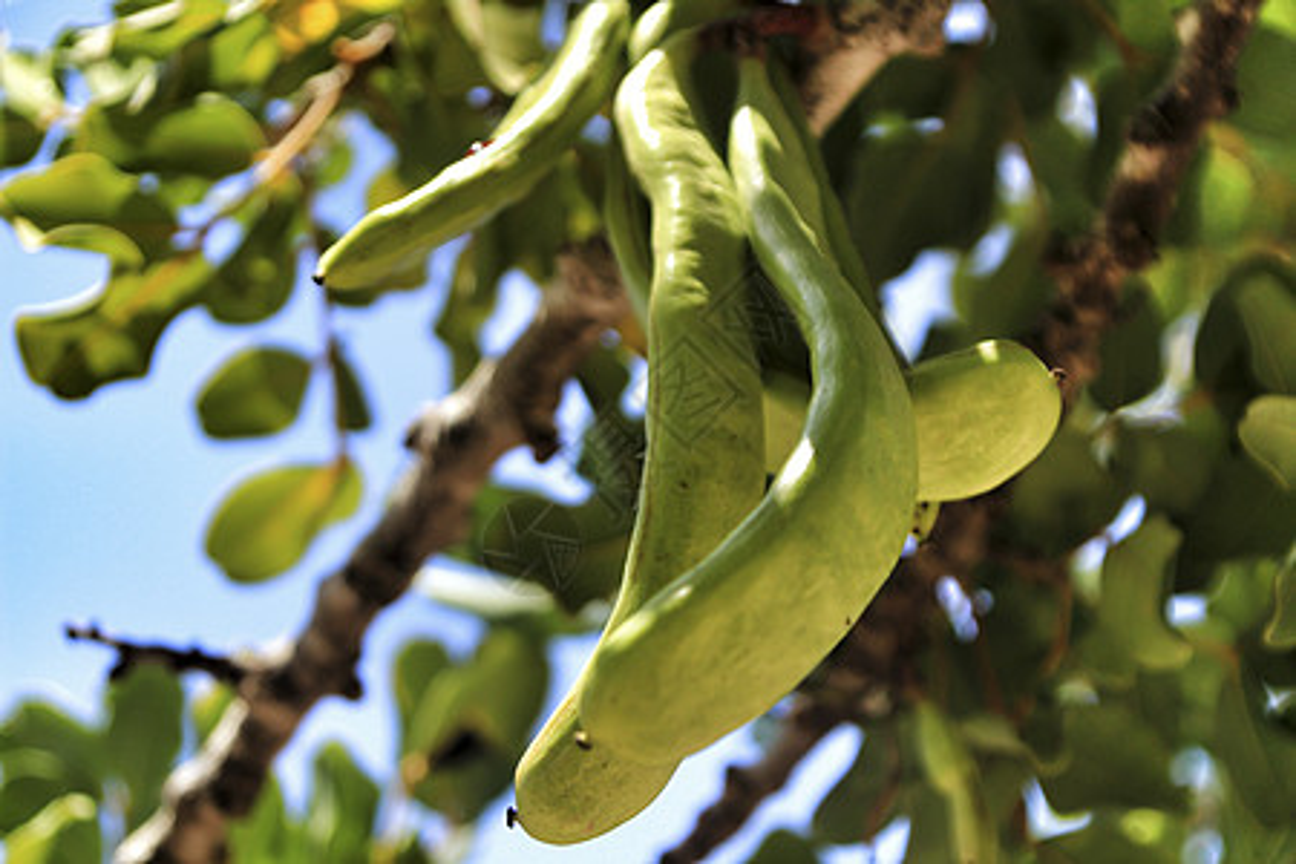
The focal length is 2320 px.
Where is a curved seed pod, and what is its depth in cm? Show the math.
Location: (678, 427)
Opposite edges: (603, 830), (689, 36)
Apparent size = √((689 - 603)² + (830 - 36)²) = 799 px
True size ≈ 12.8 cm
Depth = focal length × true size / apparent size = 2320 × 12.8 / 799 = 37.2 cm
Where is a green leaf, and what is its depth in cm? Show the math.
Location: (110, 326)
Opposite edges: (30, 375), (208, 269)
Apparent size = √((208 - 30)² + (375 - 269)²) = 207 px
True size ≈ 4.8 cm
Depth = focal length × true size / apparent size = 2320 × 4.8 / 207 = 53.8 cm
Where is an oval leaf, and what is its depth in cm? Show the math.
Location: (280, 516)
Opposite edges: (214, 560), (355, 470)
Apparent size = √((355 - 214)² + (560 - 470)²) = 167 px
True size ≈ 4.4 cm
Depth = focal length × true size / apparent size = 2320 × 4.4 / 167 = 61.1 cm
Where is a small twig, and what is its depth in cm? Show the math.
Location: (159, 655)
Opposite edges: (64, 632), (246, 675)
Apparent size = √((246 - 64)² + (675 - 632)²) = 187 px
True size ≈ 4.9 cm
Depth = focal length × true size / apparent size = 2320 × 4.9 / 187 = 60.8 cm
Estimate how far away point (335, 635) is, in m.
0.608
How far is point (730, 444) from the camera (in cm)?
37.0
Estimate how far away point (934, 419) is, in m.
0.377
